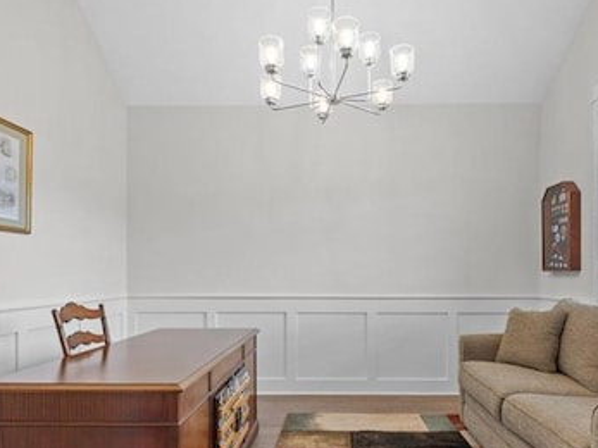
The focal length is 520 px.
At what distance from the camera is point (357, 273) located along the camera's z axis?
464 cm

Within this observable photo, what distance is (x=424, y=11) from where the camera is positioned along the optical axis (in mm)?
4054

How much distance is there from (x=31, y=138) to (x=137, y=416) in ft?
7.47

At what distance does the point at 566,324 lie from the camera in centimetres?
323

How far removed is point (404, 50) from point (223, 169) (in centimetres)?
252

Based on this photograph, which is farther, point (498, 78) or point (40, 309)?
point (498, 78)

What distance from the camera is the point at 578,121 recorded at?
3936 millimetres

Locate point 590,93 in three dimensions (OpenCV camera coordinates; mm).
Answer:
(2129, -937, 3770)

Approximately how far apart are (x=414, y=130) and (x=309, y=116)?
95 cm

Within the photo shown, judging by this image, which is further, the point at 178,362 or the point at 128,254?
the point at 128,254

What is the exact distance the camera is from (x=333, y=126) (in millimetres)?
4726

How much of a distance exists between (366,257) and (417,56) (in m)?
1.74

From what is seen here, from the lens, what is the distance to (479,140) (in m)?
4.68

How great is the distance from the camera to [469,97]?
15.3ft

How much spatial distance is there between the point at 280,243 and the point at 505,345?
2.15 meters

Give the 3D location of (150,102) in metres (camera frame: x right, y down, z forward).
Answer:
(-1.32, -1.07, 4.88)

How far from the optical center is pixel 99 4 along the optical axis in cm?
411

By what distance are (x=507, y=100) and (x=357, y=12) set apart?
161 centimetres

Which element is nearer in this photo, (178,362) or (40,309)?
(178,362)

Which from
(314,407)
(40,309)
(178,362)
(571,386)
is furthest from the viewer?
(314,407)

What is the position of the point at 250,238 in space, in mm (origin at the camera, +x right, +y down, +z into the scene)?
(-429, 148, 4749)

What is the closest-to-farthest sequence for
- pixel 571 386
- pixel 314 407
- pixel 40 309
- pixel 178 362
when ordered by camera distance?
1. pixel 178 362
2. pixel 571 386
3. pixel 40 309
4. pixel 314 407

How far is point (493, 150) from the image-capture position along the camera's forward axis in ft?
15.3
